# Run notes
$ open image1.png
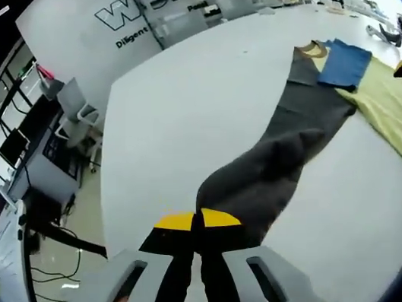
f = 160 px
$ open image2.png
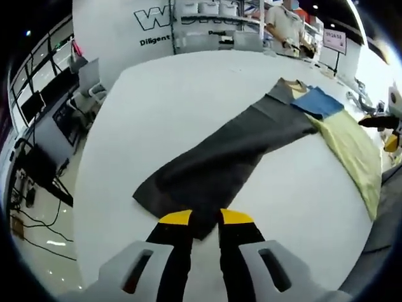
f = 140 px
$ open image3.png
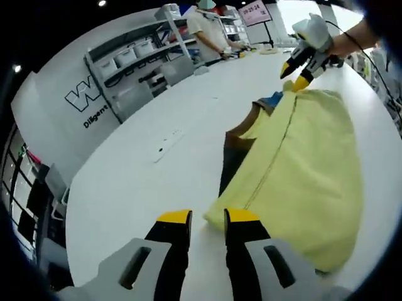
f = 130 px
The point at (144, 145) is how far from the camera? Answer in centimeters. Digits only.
34.0

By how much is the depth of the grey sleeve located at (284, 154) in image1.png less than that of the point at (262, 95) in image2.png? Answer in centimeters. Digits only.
10.4

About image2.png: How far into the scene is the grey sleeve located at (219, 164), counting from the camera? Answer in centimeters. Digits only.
16.0

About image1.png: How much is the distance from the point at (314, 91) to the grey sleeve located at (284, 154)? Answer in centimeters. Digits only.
15.3

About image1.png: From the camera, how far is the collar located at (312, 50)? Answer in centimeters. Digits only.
29.2

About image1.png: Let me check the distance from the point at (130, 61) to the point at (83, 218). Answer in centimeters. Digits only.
224.7

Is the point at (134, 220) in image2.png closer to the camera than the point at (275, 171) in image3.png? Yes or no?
Yes

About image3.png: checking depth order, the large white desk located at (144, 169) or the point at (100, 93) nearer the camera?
large white desk located at (144, 169)

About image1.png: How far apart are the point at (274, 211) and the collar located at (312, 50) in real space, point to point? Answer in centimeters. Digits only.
42.1

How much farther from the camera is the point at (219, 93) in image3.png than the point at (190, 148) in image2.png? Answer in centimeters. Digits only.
22.2

